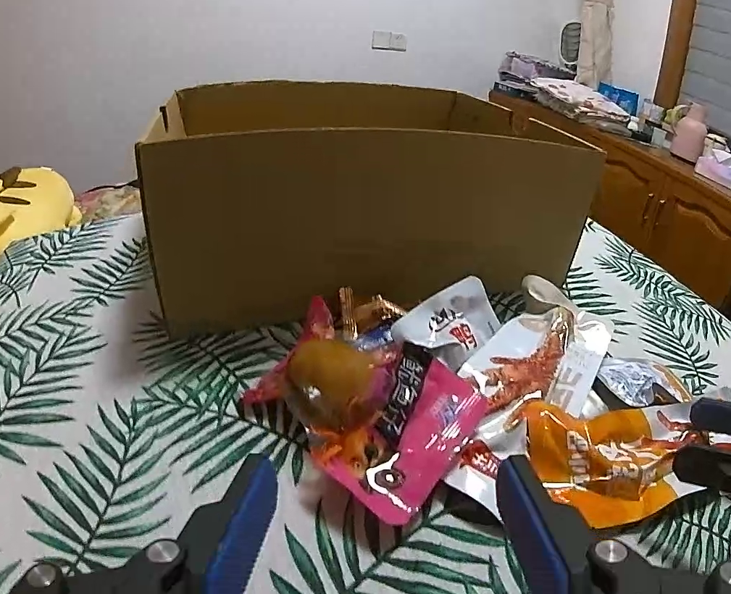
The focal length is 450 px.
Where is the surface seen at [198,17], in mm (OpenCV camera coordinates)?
(-721, -1219, 1540)

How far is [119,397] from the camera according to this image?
0.214 meters

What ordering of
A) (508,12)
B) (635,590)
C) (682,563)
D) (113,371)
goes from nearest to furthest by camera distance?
(635,590), (682,563), (113,371), (508,12)

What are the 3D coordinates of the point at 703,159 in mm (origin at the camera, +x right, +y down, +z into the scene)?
(1185, -538, 1201)

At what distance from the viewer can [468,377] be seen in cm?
22.0

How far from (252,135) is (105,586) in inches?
7.73

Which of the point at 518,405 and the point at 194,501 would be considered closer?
the point at 194,501

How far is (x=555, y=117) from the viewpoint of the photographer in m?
1.749

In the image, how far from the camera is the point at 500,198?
0.910 ft

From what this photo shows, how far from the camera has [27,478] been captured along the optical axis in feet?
0.526

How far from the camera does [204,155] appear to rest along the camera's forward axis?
0.663ft

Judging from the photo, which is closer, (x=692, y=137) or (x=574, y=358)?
(x=574, y=358)

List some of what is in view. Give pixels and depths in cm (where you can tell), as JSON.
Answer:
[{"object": "leaf-print table", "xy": [52, 447], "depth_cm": 18.0}, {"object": "open cardboard box", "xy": [371, 222], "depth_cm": 25.8}, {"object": "yellow plush toy", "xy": [1, 215]}, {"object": "orange chicken-feet packet", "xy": [603, 461], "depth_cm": 17.5}, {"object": "pink packet", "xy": [414, 440], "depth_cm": 18.6}]

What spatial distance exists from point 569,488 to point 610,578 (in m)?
0.130

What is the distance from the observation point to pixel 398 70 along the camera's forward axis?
6.520 ft

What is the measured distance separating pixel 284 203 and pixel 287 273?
4.5 centimetres

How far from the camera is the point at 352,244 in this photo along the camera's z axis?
0.262 m

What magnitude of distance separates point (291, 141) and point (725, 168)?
1.625 m
